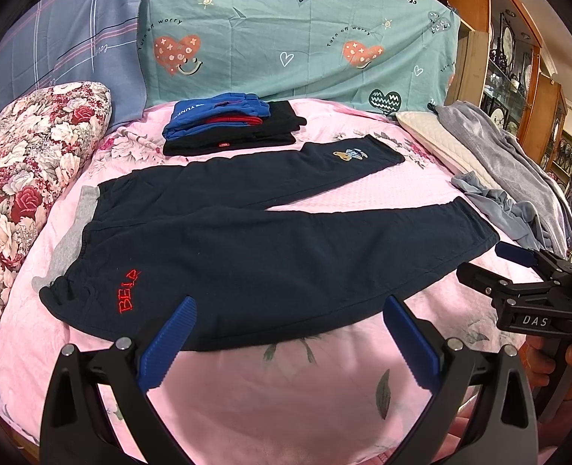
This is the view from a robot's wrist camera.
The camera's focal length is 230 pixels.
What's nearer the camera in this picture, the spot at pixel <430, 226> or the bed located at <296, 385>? the bed located at <296, 385>
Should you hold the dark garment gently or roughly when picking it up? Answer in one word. Gently
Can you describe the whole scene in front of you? A dark garment with long sleeves is spread out on a pink floral bedspread, with a stack of folded clothes behind it. Fabric with heart designs hangs at the back, and a wooden cabinet with glass stands on the right. Black gripper jaws with blue pads show at the bottom, and another gripper held by a hand reaches in from the right.
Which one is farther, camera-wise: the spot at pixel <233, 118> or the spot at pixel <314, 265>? the spot at pixel <233, 118>
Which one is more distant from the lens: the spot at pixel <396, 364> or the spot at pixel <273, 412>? the spot at pixel <396, 364>
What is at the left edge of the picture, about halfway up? It is a pillow or cushion with a red and white floral pattern.
